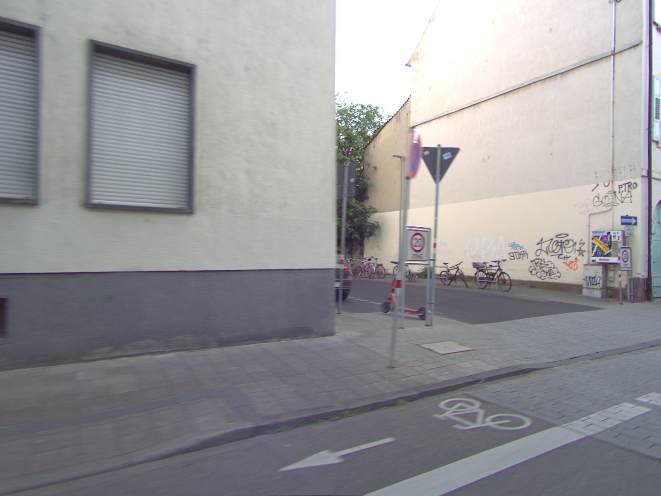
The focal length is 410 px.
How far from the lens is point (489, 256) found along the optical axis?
17.9 meters

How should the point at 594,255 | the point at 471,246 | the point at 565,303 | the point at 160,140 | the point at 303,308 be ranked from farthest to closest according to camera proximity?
the point at 471,246 > the point at 594,255 > the point at 565,303 > the point at 303,308 > the point at 160,140

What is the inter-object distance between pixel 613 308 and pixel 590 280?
3262mm

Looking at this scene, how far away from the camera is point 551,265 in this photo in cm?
1565

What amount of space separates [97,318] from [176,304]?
99cm

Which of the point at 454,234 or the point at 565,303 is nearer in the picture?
the point at 565,303

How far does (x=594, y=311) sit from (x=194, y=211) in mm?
10197

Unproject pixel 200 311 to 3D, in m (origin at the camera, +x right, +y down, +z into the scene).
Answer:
(-1.90, 0.88, 5.84)

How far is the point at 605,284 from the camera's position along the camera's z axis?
1405 cm

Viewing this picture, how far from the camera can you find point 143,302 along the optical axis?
542 centimetres

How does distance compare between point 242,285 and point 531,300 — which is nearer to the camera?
point 242,285

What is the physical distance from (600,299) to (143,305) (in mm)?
13224

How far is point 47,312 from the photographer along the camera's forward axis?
16.0ft

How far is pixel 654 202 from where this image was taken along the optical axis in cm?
1469

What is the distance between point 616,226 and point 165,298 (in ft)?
44.8

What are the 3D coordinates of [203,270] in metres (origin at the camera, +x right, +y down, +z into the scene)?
(-1.86, 0.32, 5.89)

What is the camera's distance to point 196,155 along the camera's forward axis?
5.82m

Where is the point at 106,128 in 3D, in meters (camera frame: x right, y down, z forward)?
(-3.01, -1.53, 5.39)

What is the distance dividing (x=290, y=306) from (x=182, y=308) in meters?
1.70

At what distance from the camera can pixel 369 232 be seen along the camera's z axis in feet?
80.5

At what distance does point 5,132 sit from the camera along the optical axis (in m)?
4.77

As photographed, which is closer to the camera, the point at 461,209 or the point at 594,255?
the point at 594,255

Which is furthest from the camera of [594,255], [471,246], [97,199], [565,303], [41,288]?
[471,246]
